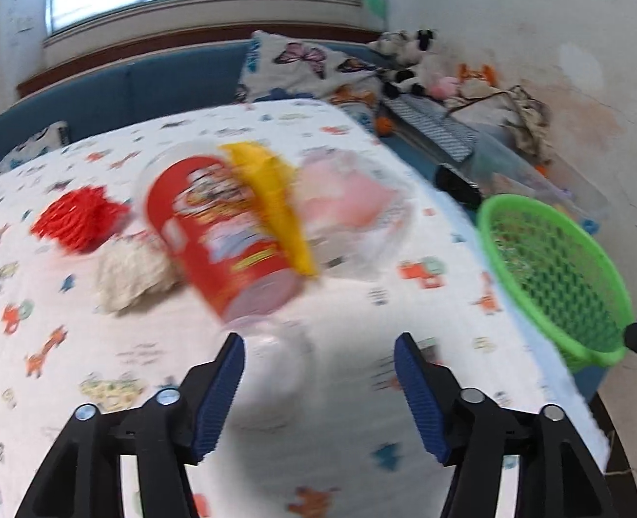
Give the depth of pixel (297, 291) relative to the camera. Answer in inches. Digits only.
8.6
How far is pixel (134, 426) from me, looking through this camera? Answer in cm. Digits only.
6.3
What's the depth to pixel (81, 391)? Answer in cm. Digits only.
14.0
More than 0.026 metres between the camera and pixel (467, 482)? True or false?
True.
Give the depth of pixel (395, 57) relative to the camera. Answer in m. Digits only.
1.131
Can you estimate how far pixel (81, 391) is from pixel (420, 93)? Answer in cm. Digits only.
134.5
